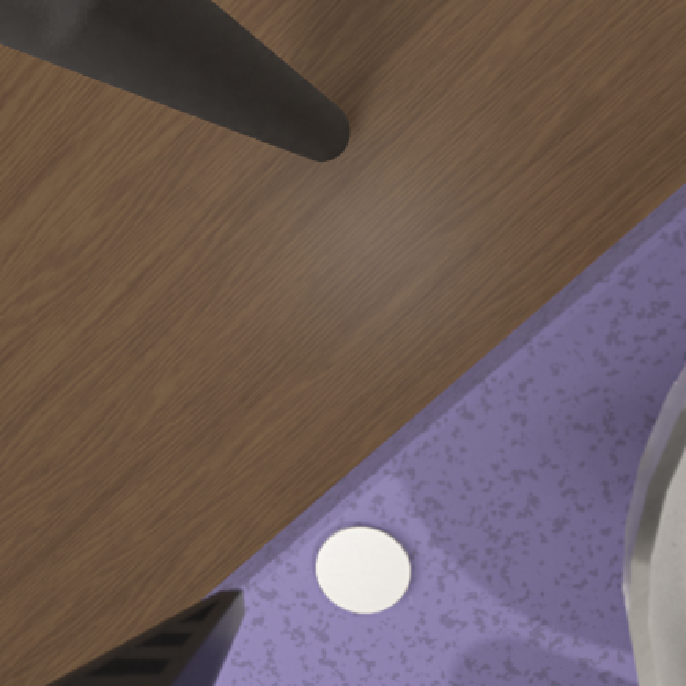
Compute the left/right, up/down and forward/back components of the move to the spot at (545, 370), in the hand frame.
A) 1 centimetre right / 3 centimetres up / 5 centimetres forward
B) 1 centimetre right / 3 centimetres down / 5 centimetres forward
A) 1 centimetre right / 3 centimetres up / 5 centimetres forward

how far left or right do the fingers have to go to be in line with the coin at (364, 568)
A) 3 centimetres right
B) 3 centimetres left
B) 3 centimetres left

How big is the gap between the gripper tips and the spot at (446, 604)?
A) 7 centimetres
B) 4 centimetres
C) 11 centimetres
A) 7 centimetres

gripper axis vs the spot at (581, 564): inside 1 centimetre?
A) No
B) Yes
A) No

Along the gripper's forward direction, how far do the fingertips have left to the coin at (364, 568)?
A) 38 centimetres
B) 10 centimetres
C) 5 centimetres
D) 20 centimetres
C) 5 centimetres

